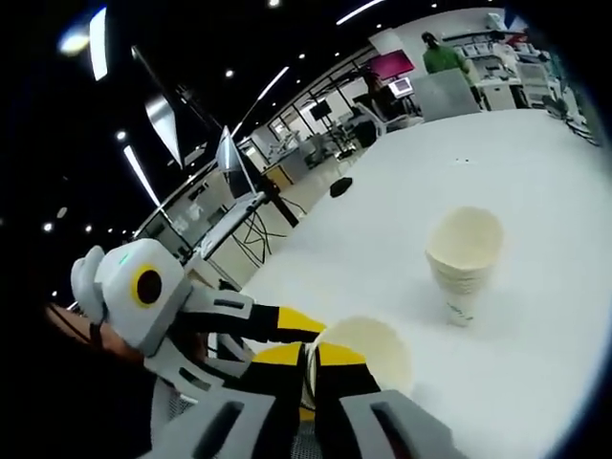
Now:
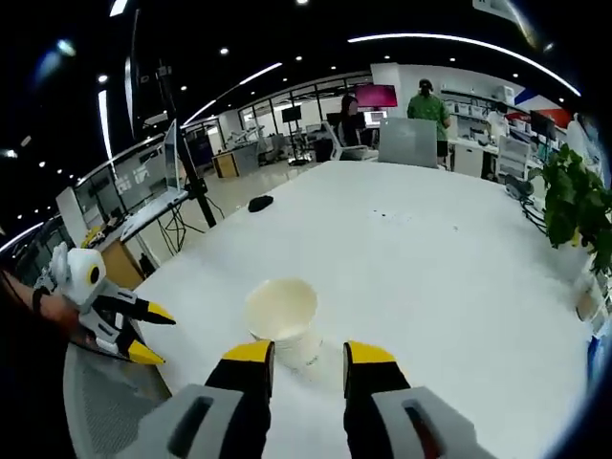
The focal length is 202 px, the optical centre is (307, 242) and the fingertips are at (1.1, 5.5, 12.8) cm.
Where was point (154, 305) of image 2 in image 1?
[286, 311]
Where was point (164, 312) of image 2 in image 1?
[305, 319]
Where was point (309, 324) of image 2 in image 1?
[497, 257]
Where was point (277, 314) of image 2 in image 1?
[465, 246]
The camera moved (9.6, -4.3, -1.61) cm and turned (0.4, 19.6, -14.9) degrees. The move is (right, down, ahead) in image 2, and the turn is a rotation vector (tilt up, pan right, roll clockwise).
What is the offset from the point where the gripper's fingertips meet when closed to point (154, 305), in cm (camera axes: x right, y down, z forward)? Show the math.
In image 1: (286, 311)
Lens distortion: too large to triangulate
Estimated depth ≈ 22.8 cm
Right of the camera ≈ -23.1 cm
Down from the camera ≈ 9.5 cm
From the fingertips = (right, down, depth) - fingertips = (-23.1, 9.5, 22.8) - (1.1, 5.5, 12.8) = (-24.2, 4.0, 10.0) cm
Is that point where the fingertips would close? no
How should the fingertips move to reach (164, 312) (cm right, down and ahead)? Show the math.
In image 1: (305, 319)
Lens distortion: too large to triangulate
Estimated depth ≈ 23.5 cm
Right of the camera ≈ -21.5 cm
Down from the camera ≈ 10.5 cm
From the fingertips = (right, down, depth) - fingertips = (-21.5, 10.5, 23.5) - (1.1, 5.5, 12.8) = (-22.6, 5.0, 10.7) cm
Is that point where the fingertips would close? no
